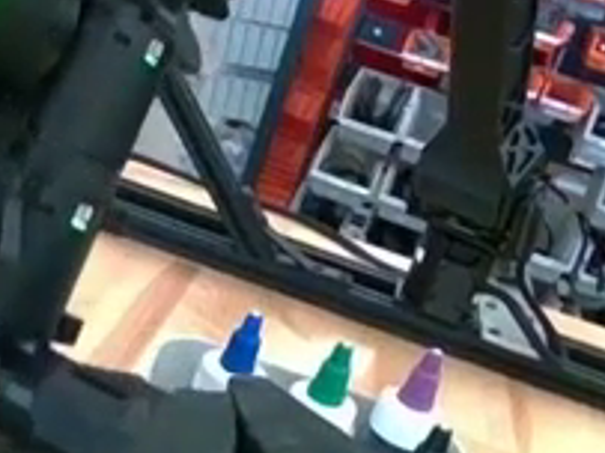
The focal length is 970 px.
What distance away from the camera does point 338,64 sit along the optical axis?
8.246ft

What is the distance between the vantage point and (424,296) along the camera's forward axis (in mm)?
735

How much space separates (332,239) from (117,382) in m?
0.577

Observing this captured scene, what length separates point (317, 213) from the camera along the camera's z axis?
2458mm

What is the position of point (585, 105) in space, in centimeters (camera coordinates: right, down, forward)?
(61.4, -26.8, 229.1)

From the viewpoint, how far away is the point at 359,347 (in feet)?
2.277

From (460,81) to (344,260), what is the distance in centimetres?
20.9

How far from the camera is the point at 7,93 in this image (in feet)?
0.905

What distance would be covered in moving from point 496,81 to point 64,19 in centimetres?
39.2

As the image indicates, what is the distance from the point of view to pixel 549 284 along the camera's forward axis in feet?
7.689

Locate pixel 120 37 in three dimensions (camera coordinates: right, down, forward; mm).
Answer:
(-58, -60, 300)

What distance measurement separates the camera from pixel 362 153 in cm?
241.4

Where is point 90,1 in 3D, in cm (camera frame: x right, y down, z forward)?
(-6.6, -7.0, 29.4)

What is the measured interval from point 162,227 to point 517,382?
28.3 cm

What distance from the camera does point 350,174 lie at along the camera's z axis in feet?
8.017

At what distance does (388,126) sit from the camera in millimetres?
2396
